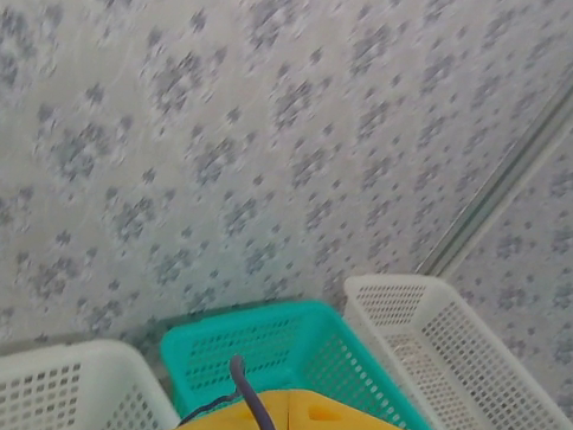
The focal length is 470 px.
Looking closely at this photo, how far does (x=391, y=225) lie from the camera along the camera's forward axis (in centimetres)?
68.5

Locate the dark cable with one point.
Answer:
(263,425)

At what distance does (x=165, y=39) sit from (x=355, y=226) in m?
0.38

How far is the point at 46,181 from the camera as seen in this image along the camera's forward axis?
33.9cm

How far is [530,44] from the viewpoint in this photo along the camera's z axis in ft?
1.89

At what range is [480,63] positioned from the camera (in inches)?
21.40

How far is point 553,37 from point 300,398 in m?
0.66

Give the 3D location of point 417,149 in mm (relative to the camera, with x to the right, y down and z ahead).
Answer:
(164, -81, 590)

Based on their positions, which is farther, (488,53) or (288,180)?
(488,53)

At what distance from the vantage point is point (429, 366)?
0.78m

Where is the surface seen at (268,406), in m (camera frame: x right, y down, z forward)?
(-0.003, 0.034, 0.079)

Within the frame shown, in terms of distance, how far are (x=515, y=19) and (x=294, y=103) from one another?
0.29 meters

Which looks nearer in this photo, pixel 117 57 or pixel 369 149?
pixel 117 57

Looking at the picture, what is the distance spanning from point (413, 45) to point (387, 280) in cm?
40.3

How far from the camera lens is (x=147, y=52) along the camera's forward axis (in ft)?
1.05

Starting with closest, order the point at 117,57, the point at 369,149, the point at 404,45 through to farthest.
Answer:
the point at 117,57
the point at 404,45
the point at 369,149

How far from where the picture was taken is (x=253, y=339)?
57.0 centimetres

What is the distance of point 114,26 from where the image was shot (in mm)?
298
